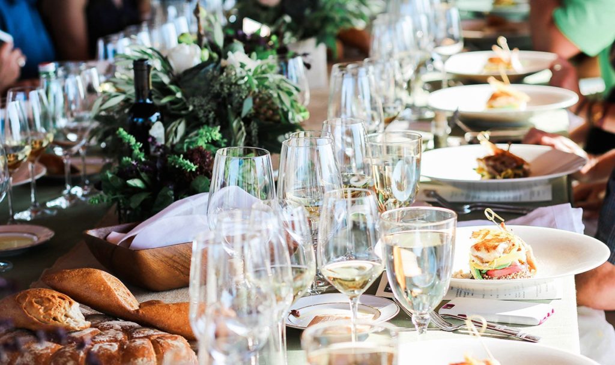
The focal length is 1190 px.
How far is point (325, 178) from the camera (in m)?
1.655
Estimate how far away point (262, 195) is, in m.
1.621
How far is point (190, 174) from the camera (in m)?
1.928
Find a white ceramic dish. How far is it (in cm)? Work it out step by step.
Position in the image: (466, 164)
Edge pixels: (420, 166), (584, 164)
Size in the image = sqrt((584 - 420)^2 + (166 - 164)^2) = 164 px
Actual size ≈ 31.5 cm
Depth = focal length * actual size / size in the image = 1190 * 31.5 / 164 = 228.6 cm
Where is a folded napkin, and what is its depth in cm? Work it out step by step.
Position in the image: (179, 220)
Edge pixels: (110, 241), (248, 193)
Size in the image = sqrt((248 - 110)^2 + (241 - 193)^2) = 146 px
Actual size ≈ 21.1 cm
Depth = focal length * actual size / size in the image = 1190 * 21.1 / 146 = 172.0 cm
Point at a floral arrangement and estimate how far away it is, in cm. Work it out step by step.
Position in the image: (192, 116)
Edge pixels: (92, 199), (277, 50)
Size in the image = sqrt((277 - 92)^2 + (199 - 50)^2) = 238 px
Actual size ≈ 44.1 cm
Depth = focal length * actual size / size in the image = 1190 * 44.1 / 238 = 220.5 cm
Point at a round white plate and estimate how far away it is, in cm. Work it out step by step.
Position in the image: (478, 352)
Edge pixels: (399, 348), (596, 363)
Size in the image = sqrt((596 - 399)^2 + (363 - 348)^2) = 198 px
Actual size ≈ 23.7 cm
Depth = focal length * actual size / size in the image = 1190 * 23.7 / 198 = 142.4 cm
